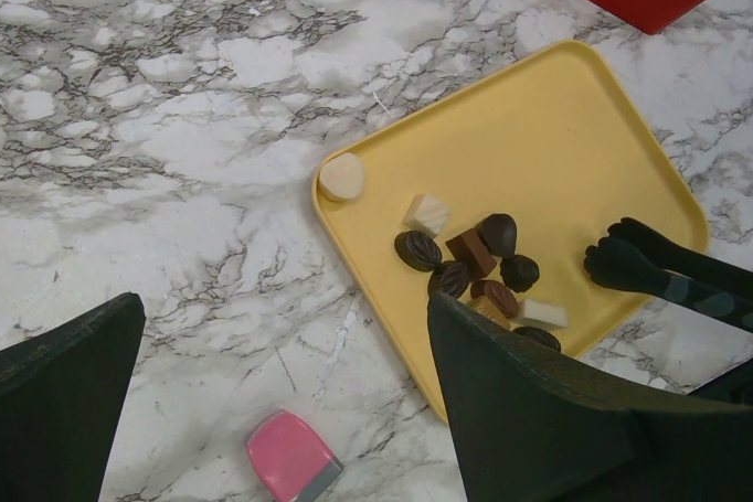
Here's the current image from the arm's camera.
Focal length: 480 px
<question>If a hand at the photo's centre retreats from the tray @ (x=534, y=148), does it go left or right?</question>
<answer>left</answer>
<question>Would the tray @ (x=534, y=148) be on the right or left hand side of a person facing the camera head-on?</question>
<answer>left</answer>
